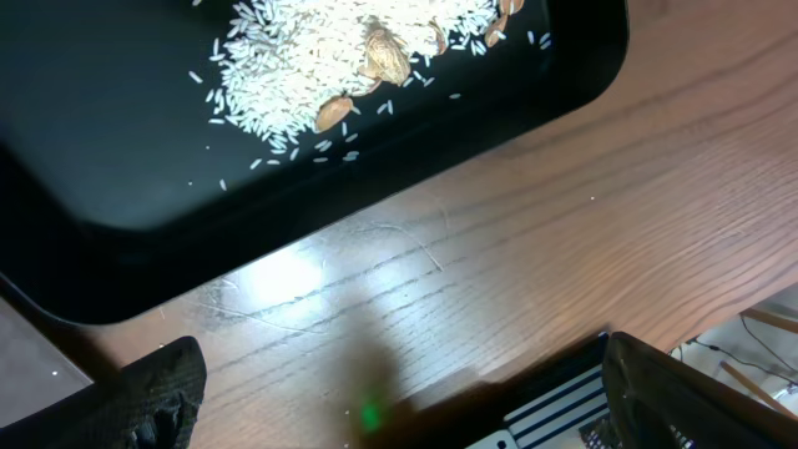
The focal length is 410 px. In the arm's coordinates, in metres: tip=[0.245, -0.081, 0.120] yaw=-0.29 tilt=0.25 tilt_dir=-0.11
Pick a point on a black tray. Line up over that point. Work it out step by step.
Black tray: pixel (120, 236)
Spot straight below the gripper: (344, 224)
Gap right in the image: about -0.105 m
Gap up in the image: about -0.012 m
Image right, in the arm's axes = (cos(yaw), sin(yaw)) = (cos(-0.29), sin(-0.29)) = (0.958, -0.286)
Image up, in the arm's axes = (-sin(yaw), cos(yaw)) = (0.286, 0.958)
Move = gap right * image right + gap up * image up = -0.105 * (0.958, -0.286) + (-0.012) * (0.286, 0.958) = (-0.104, 0.019) m
Goal = tip + move = (0.245, -0.081) + (-0.104, 0.019) = (0.141, -0.062) m
Length of the move = sqrt((-0.104)^2 + 0.019^2) = 0.106 m
Lined up already (within 0.02 m)? 0.106 >= 0.02, so no
